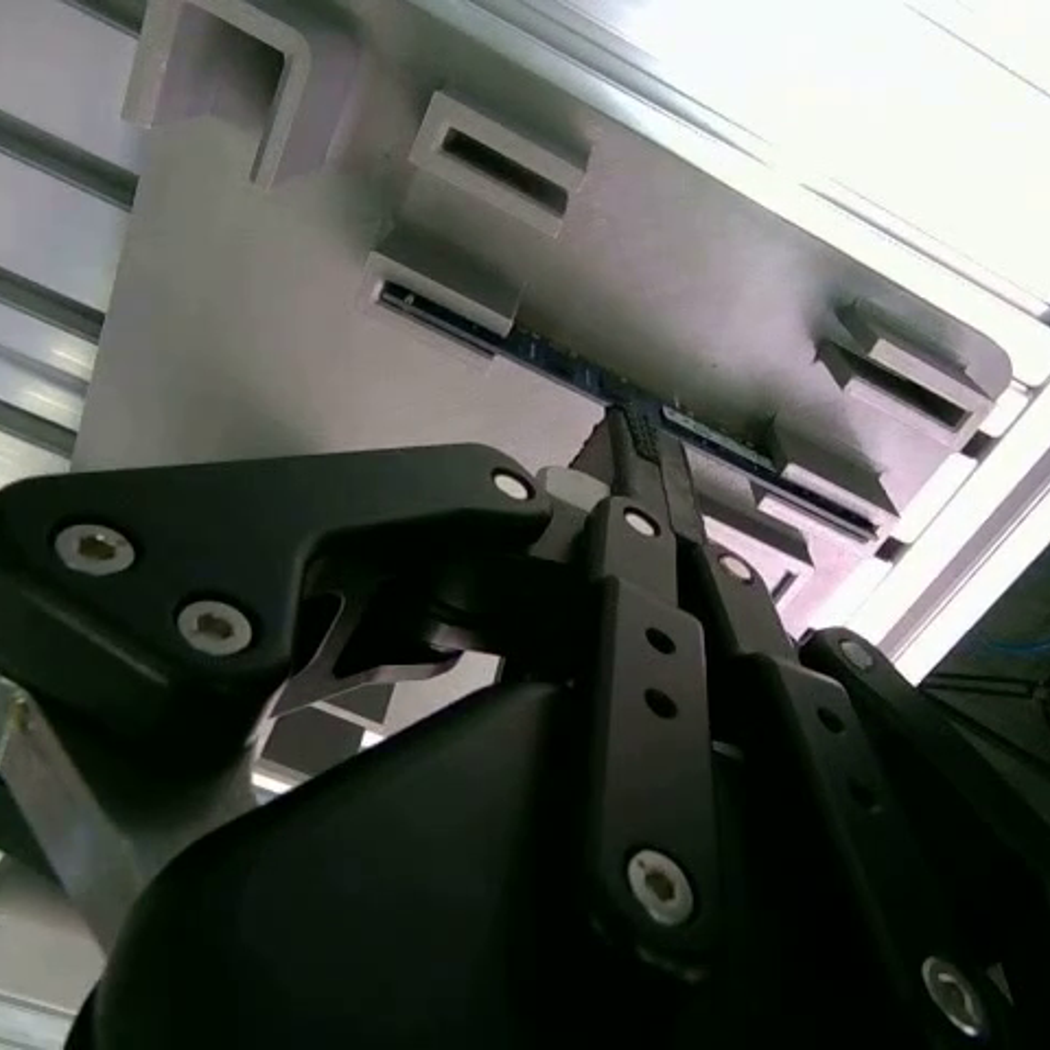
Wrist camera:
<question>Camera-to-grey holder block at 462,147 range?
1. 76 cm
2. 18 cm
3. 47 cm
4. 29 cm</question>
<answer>2</answer>
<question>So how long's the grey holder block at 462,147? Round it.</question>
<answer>4 cm</answer>
